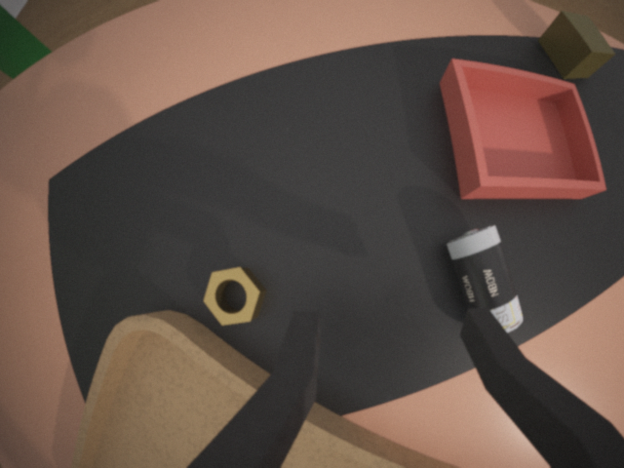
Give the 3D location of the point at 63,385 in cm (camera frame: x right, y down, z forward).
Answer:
(-20.2, 11.7, 15.2)

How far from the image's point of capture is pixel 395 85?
0.506 ft

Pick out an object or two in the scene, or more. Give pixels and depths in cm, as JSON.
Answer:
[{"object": "tray", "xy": [519, 135], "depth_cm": 14.0}, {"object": "block", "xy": [575, 45], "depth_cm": 11.7}, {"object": "battery", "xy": [486, 275], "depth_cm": 11.2}, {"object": "nut", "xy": [220, 301], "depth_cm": 13.9}]

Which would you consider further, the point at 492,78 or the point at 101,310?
the point at 101,310

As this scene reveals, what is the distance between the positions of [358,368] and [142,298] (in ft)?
0.421

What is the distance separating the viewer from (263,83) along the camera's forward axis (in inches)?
6.39

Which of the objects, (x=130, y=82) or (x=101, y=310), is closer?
(x=101, y=310)

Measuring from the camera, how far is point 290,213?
0.150m

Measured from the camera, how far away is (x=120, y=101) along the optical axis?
0.175m

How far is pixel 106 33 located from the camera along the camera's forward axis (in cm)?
19.4

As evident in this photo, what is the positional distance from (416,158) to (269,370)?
13.7 centimetres

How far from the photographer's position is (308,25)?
0.168m

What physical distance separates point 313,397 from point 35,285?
248mm

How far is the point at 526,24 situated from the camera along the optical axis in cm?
15.6

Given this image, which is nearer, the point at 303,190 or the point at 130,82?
the point at 303,190

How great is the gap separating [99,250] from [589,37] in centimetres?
37.6

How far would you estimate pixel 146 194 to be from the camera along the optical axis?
0.160 metres

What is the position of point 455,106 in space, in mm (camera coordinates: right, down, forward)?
(77, -70, 135)
